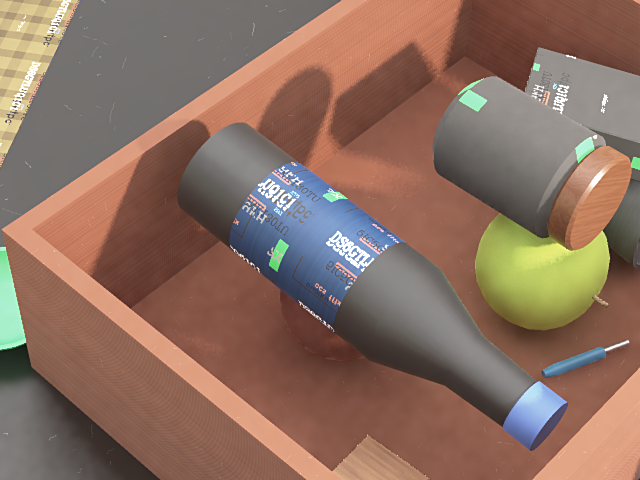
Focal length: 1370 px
| estimated 3D distance, the bottle at column 356, row 277 to the plug at column 582, row 359 | 18 cm |
| the jar at column 530, row 162 z-depth | 72 cm |
| depth separation the bottle at column 356, row 277 to the plug at column 582, row 359 | 11 cm |
| farther object (the spot at pixel column 287, row 377 | the spot at pixel column 232, row 443) | The spot at pixel column 287, row 377 |
| the spot at pixel column 290, row 459 range from camera | 62 cm |
| the spot at pixel column 521, row 225 z-depth | 75 cm |
